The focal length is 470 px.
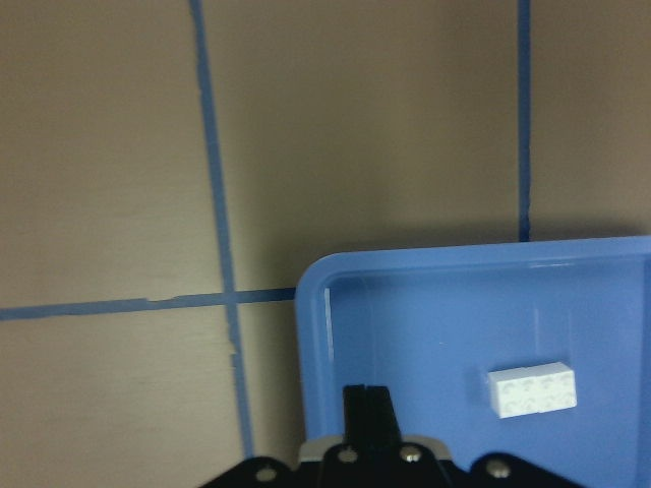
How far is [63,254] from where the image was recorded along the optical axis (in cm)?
36.2

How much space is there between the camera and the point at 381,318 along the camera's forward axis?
0.385 m

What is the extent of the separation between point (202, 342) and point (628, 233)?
1.184ft

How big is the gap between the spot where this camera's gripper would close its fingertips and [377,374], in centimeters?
23.9

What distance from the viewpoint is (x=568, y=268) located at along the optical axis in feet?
1.278

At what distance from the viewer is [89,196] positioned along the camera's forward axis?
1.172ft

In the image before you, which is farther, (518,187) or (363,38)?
(518,187)

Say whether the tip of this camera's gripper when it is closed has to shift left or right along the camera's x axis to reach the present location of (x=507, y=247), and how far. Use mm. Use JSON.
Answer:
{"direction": "right", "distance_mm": 121}

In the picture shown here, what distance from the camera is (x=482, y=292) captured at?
388 mm

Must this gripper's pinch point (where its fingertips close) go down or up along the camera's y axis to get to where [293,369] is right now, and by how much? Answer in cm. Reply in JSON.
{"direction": "down", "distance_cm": 4.5}

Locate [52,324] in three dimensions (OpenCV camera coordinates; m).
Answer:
(-0.216, 0.062, 0.370)

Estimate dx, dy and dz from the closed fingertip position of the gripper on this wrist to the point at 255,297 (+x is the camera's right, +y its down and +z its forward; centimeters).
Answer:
(-7.0, -1.6, 21.7)

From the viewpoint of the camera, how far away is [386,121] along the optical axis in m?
0.364

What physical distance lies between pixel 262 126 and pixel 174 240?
112 mm

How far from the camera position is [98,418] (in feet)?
1.258

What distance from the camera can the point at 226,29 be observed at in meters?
0.346

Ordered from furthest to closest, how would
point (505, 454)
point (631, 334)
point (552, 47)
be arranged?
point (631, 334) → point (552, 47) → point (505, 454)

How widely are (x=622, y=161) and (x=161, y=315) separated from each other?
391mm

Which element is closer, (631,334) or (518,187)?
(518,187)

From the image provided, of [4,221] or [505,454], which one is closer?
[505,454]

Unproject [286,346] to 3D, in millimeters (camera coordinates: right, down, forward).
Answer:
(-34, 82, 385)

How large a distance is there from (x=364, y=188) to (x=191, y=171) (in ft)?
0.439

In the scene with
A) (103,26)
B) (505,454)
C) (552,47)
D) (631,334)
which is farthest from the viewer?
(631,334)

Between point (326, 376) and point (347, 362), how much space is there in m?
0.022

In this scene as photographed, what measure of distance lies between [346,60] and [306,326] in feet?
0.664

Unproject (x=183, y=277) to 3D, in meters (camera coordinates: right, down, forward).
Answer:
(-0.114, 0.024, 0.371)

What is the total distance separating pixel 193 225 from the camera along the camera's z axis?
36.6 centimetres
